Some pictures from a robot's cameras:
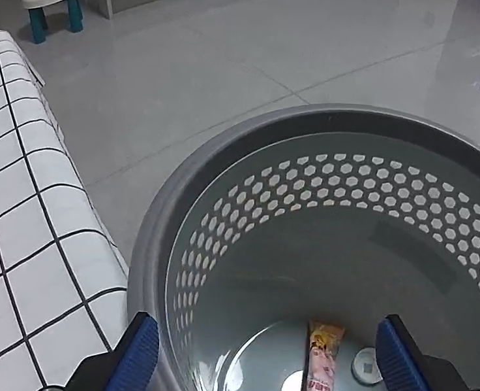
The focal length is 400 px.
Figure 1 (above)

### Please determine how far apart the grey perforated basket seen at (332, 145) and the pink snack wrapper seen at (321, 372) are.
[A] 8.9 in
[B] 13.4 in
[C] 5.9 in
A

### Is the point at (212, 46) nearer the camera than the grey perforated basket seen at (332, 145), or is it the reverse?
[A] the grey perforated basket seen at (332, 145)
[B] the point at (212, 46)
A

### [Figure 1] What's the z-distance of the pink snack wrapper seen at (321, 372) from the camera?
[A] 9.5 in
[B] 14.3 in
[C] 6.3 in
B

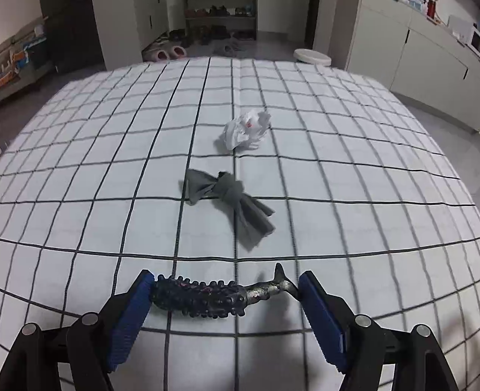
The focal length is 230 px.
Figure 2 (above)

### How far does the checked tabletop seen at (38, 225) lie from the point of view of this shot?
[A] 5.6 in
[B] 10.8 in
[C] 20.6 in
A

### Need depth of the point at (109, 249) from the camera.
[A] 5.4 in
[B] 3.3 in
A

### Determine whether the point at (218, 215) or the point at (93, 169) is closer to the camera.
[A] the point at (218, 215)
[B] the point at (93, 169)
A

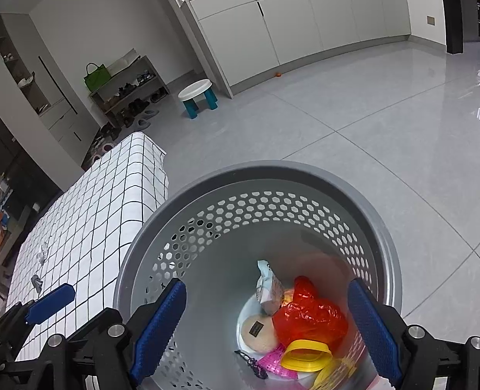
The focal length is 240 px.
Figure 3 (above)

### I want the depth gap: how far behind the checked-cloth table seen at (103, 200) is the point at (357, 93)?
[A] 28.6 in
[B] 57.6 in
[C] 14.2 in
A

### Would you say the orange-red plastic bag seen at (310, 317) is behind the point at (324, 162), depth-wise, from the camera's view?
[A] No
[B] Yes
A

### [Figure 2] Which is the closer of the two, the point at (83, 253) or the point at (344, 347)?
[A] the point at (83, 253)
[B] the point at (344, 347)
B

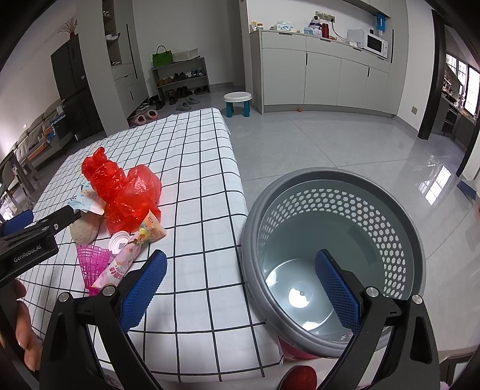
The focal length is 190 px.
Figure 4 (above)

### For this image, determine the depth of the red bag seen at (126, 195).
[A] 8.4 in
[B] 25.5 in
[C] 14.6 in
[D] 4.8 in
A

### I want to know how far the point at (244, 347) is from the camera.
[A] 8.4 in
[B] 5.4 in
B

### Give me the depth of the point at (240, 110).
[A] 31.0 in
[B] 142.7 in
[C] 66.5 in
C

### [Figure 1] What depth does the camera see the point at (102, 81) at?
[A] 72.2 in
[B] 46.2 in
B

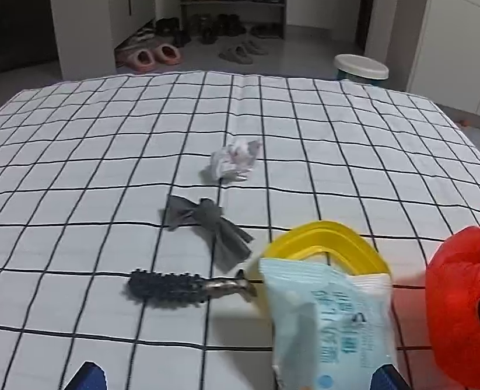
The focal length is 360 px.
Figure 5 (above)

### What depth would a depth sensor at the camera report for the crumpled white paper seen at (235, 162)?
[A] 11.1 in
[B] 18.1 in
A

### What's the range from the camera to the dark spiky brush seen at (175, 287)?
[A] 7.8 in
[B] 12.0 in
A

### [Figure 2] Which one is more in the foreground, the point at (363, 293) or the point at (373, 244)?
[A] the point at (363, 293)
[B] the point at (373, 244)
A

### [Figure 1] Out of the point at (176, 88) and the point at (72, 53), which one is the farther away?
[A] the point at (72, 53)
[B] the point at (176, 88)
A

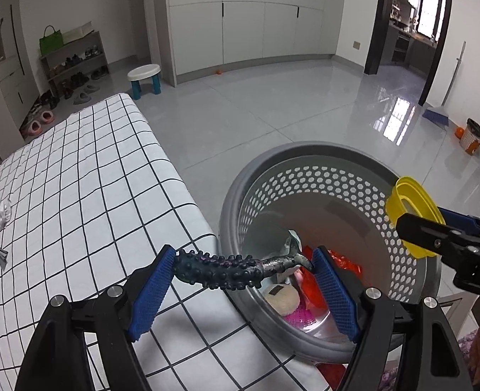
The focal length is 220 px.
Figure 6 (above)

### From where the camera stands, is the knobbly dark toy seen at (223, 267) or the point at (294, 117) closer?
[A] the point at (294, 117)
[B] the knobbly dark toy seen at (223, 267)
B

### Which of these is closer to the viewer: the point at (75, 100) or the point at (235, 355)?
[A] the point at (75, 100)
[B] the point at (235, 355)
B

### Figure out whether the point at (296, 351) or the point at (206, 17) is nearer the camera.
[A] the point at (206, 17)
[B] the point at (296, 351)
B

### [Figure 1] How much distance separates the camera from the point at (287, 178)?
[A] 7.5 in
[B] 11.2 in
B

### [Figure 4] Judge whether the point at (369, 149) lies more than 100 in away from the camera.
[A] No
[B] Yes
A

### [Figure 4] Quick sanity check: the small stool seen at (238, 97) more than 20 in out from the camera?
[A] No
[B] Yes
B

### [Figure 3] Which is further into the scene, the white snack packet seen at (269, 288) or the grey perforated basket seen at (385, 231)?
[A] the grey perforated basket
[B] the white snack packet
B

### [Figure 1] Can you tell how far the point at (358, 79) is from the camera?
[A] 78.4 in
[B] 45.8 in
B

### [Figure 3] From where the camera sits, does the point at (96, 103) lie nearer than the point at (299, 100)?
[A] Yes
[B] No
B

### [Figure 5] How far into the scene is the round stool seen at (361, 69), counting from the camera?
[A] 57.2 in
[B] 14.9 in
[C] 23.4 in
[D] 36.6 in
A

